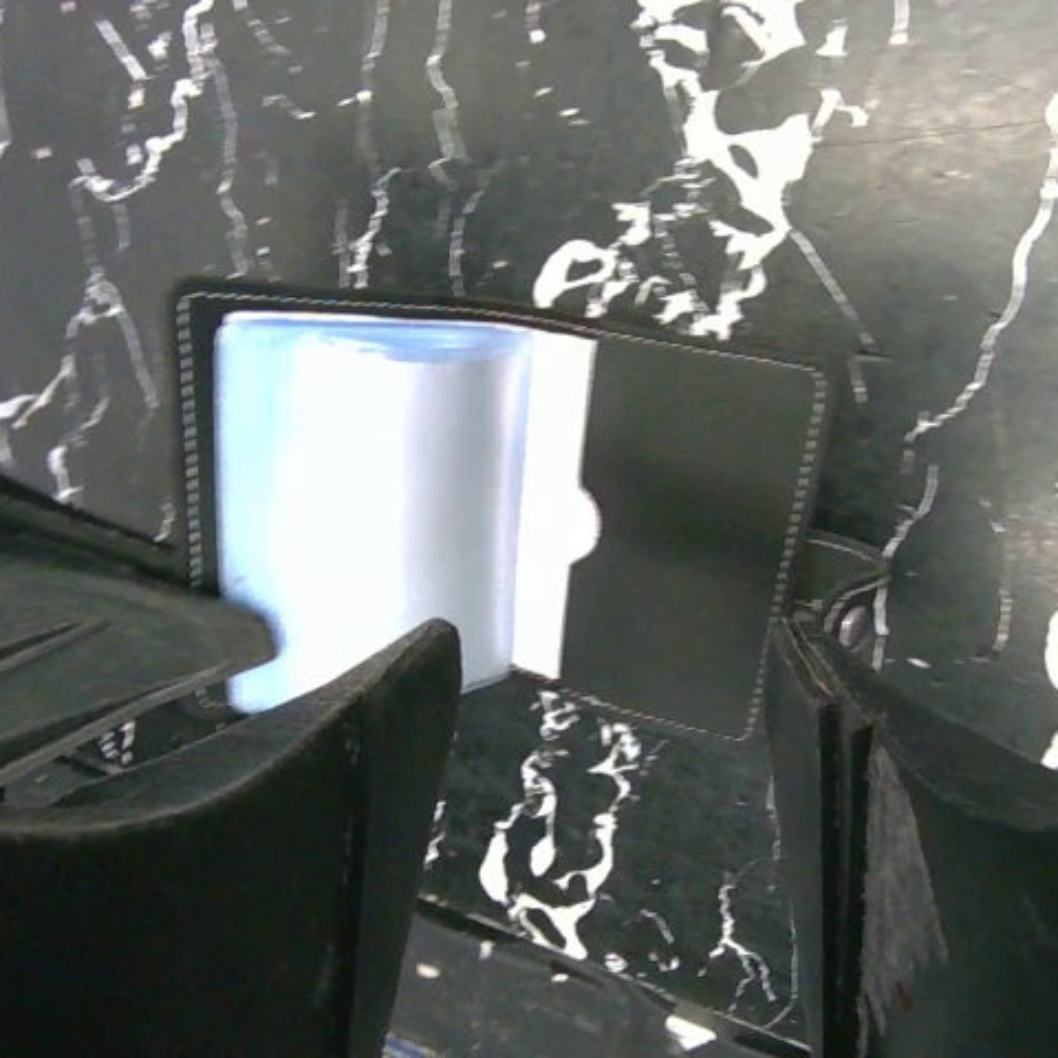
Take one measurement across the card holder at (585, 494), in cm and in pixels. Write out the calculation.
Actual span: about 13.9 cm
Edge pixels: (182, 492), (802, 539)
Span in pixels = sqrt((802 - 182)^2 + (539 - 492)^2) = 622 px
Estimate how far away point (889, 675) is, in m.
0.218
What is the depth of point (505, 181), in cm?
20.8
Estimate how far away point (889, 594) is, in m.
0.212
